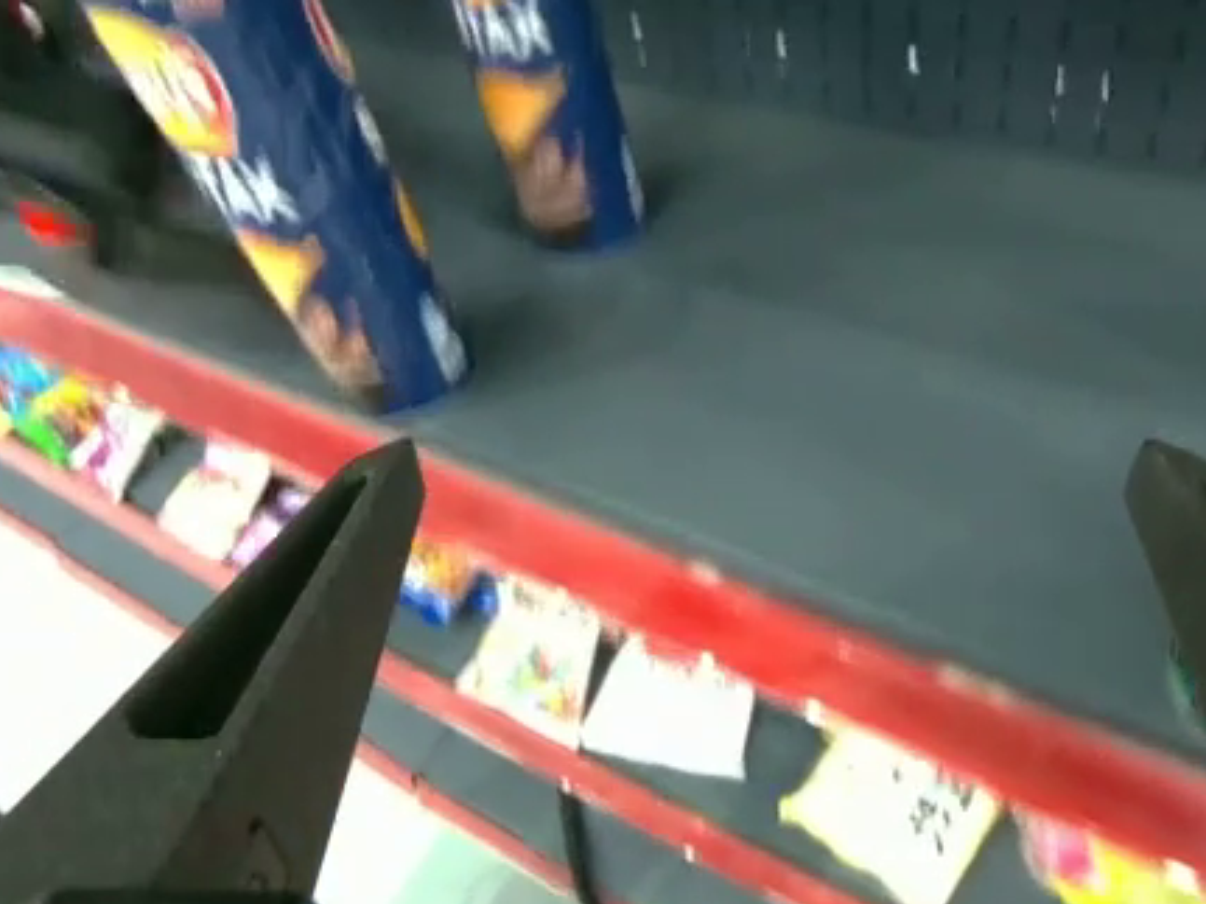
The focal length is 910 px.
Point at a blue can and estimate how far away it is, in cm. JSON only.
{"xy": [530, 60], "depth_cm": 38.4}
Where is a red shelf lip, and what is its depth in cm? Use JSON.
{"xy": [1047, 759], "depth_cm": 32.0}
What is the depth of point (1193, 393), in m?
0.372
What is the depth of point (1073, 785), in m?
0.320
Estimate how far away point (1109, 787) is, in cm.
31.2
